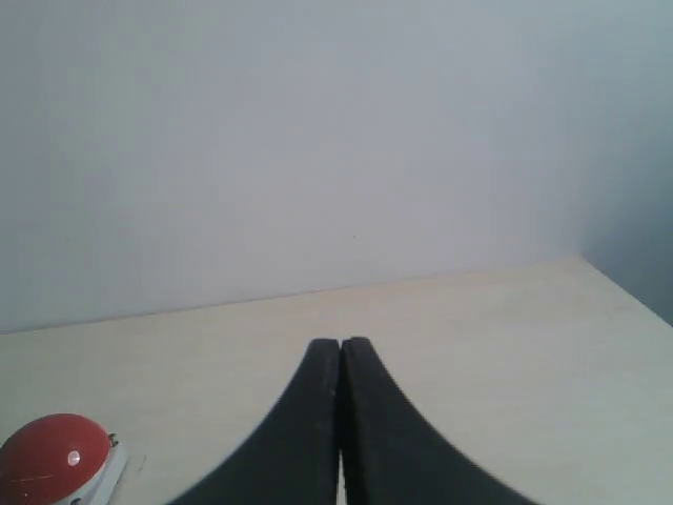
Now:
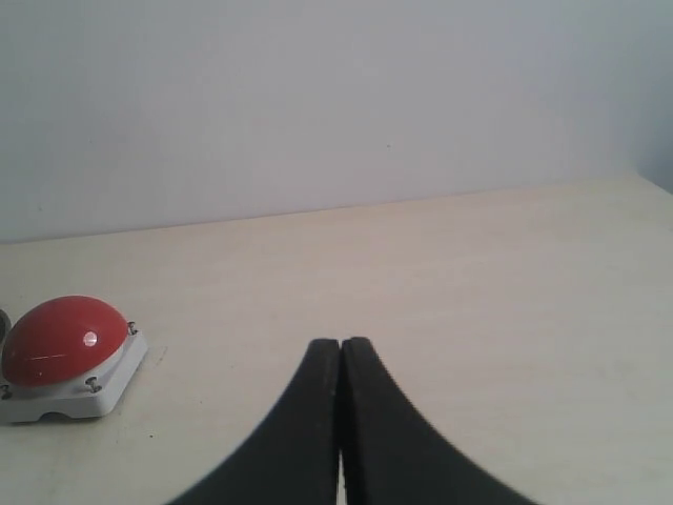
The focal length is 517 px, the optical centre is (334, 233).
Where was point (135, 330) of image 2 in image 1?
[115, 442]
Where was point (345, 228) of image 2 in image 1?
[315, 316]
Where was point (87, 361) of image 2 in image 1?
[73, 481]
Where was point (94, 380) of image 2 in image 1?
[78, 501]
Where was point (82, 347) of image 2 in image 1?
[66, 467]
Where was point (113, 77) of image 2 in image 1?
[94, 180]
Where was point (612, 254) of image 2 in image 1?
[558, 345]
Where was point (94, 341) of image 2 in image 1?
[77, 459]
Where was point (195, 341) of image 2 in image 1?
[172, 446]
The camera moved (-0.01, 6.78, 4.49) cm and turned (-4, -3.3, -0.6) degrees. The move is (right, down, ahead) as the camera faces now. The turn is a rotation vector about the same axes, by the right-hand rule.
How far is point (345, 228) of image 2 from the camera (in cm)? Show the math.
Same point in image 1: (315, 316)
Lens distortion: small
Corrected for the turn = (315, 316) rotated by (4, 3.3, 0.6) degrees = (344, 279)
Parallax in y = 279 - 228 = 51 px
Pixels from centre = 279 - 233 = 46 px
Depth = (focal length * move down - pixels from centre * move ahead) / parallax = (517 * 6.78 - 46 * 4.49) / 51 = (3505.26 - 206.54) / 51 = 3298.72 / 51 = 64.7 cm
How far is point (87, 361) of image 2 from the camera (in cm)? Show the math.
Same point in image 1: (73, 481)
Lens distortion: small
Corrected for the turn = (73, 481) rotated by (4, 3.3, 0.6) degrees = (114, 430)
Parallax in y = 430 - 361 = 69 px
Pixels from centre = 430 - 233 = 197 px
Depth = (focal length * move down - pixels from centre * move ahead) / parallax = (517 * 6.78 - 197 * 4.49) / 69 = (3505.26 - 884.53) / 69 = 2620.73 / 69 = 38.0 cm
